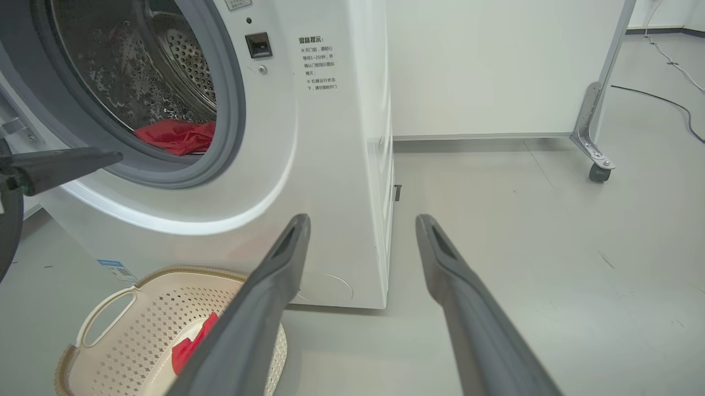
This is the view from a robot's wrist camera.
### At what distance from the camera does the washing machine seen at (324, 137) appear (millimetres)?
271

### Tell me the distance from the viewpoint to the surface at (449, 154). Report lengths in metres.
0.887

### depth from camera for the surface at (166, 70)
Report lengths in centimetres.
59.2

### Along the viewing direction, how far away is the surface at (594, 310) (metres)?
0.448

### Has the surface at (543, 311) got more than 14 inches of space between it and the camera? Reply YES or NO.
YES

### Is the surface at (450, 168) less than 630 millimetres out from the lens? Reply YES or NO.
NO

